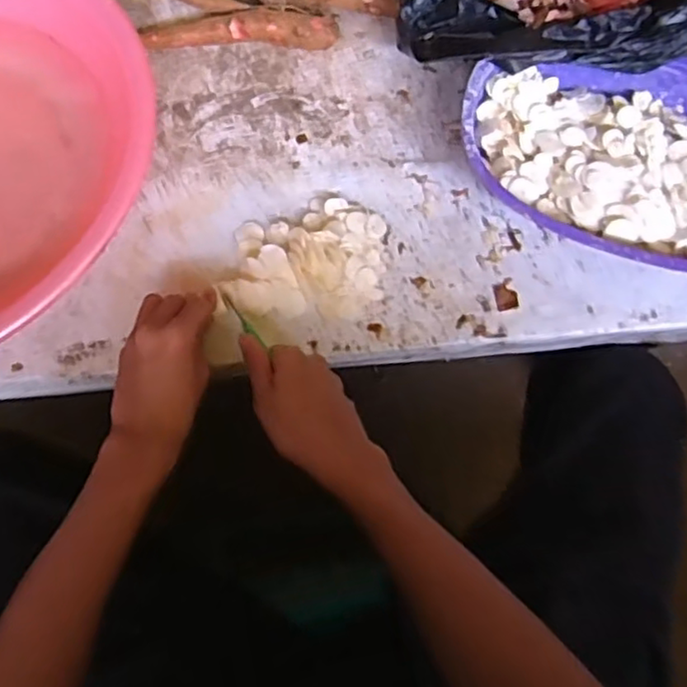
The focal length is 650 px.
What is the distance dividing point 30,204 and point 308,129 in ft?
0.962

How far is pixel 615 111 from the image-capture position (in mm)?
640

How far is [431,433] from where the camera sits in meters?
1.200

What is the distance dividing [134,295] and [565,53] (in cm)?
46.0

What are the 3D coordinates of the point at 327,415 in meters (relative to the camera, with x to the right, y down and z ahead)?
(-0.017, 0.046, 0.521)

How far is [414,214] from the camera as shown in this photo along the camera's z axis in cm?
64.3

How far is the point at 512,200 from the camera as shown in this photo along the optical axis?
0.589 meters

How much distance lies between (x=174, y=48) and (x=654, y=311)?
54.3cm

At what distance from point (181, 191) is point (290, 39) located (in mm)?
202

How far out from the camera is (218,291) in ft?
1.929

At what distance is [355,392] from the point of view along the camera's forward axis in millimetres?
1254

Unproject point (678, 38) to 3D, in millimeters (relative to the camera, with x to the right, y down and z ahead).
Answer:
(303, -283, 589)

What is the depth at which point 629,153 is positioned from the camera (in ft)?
2.043

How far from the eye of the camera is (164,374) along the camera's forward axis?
0.504m

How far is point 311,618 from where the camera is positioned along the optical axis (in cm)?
62.1

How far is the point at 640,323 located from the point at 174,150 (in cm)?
47.5

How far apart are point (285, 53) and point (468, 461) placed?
2.480 feet

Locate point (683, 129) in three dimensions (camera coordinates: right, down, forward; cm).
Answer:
(32.2, -21.4, 64.1)
